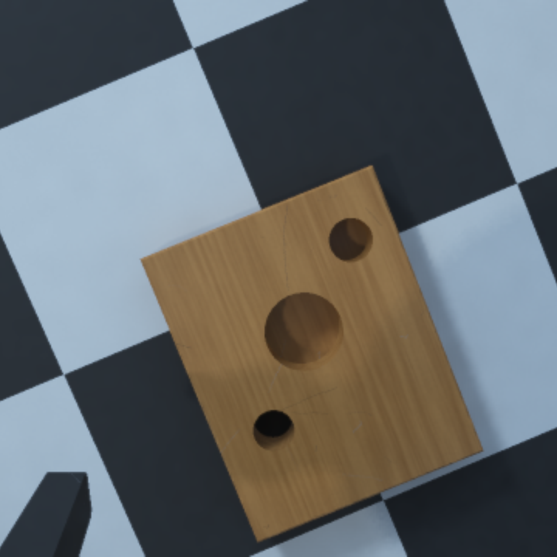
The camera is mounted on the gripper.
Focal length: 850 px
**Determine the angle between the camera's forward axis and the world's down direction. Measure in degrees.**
4

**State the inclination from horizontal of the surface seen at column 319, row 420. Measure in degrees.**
0

